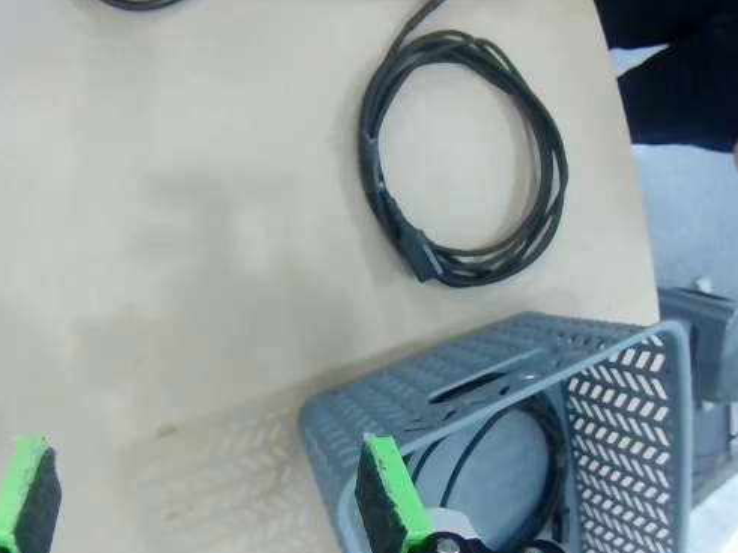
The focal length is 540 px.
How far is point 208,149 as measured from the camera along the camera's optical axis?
1.006 ft

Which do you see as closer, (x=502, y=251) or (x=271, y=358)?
(x=271, y=358)

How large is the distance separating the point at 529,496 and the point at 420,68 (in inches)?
13.26

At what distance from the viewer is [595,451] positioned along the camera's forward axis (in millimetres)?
384

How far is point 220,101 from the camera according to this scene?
306 mm

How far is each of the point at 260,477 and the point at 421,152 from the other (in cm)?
23.6

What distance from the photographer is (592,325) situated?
316 millimetres

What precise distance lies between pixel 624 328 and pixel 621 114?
8.25 inches

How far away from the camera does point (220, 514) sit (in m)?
0.326

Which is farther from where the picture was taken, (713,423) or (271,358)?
(713,423)

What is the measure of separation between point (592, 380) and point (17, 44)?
44.5 cm

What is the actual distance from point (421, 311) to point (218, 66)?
0.666ft

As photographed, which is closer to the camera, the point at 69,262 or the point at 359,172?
the point at 69,262

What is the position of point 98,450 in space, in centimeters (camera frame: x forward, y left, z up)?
(29.7, 16.7, -10.5)

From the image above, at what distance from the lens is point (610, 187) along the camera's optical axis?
0.409 meters

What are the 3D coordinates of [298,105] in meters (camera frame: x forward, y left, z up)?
(0.322, 0.043, 0.104)

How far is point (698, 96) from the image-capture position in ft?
2.076

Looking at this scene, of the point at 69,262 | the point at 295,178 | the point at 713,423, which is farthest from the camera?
the point at 713,423

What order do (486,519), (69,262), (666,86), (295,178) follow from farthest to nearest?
(666,86) → (486,519) → (295,178) → (69,262)

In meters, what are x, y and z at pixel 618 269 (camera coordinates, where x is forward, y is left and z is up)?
(0.419, -0.205, 0.007)

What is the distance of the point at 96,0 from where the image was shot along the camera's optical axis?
0.898ft

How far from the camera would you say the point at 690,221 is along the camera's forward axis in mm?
1625

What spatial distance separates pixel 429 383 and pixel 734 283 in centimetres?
196.4
